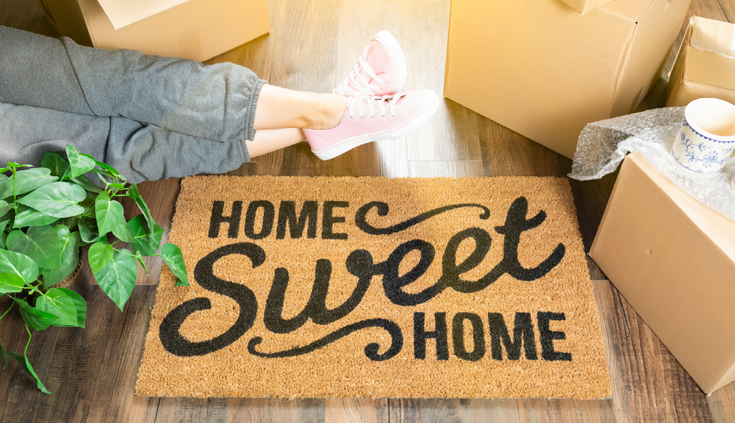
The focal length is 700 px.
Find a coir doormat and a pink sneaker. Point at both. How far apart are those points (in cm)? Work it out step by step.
Coir doormat: pixel (375, 291), depth ~ 117.8 cm
Pink sneaker: pixel (374, 122), depth ~ 127.2 cm
Difference in the image plane ~ 29.6 cm
Depth difference = 127.2 - 117.8 = 9.4 cm
Straight-line distance = sqrt(difference in the image plane**2 + depth difference**2) = sqrt(29.6**2 + 9.4**2) = 31.1 cm
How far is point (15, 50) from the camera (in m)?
1.114
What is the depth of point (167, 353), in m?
1.119
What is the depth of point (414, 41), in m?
1.614
